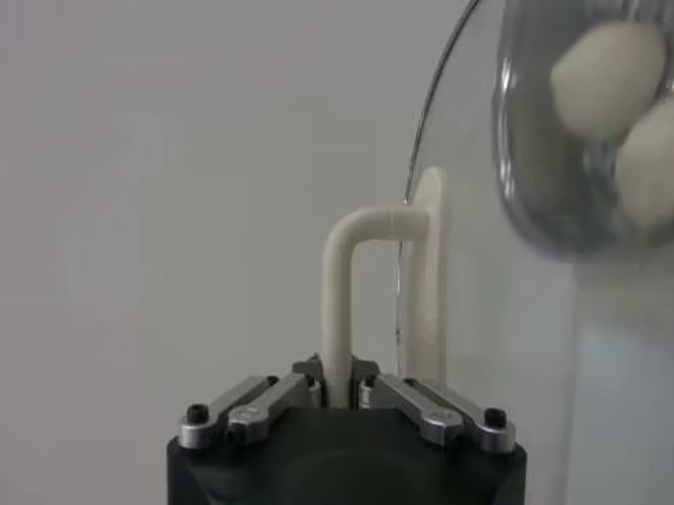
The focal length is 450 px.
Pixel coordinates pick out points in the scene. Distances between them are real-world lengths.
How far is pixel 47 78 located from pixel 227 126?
0.246 metres

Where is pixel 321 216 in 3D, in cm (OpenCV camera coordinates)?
(-2.0, -4.6, 57.7)

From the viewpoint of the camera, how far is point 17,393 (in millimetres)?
555

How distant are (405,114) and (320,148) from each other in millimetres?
118

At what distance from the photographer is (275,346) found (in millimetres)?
571

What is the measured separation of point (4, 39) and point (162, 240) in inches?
13.34

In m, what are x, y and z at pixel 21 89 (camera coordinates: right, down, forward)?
(-0.412, -0.212, 0.566)

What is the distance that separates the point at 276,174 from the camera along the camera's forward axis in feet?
1.887

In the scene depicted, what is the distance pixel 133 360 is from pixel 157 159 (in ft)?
0.844

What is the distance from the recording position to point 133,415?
560mm

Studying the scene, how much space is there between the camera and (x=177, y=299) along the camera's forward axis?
565 mm

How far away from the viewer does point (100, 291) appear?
561 mm

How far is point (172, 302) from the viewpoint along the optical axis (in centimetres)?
56.5

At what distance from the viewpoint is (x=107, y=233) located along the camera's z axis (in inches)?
22.15

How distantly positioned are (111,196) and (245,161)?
0.177m

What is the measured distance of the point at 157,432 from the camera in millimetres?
561

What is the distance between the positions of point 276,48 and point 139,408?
0.492 meters

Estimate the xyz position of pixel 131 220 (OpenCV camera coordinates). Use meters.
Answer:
(-0.264, -0.041, 0.565)
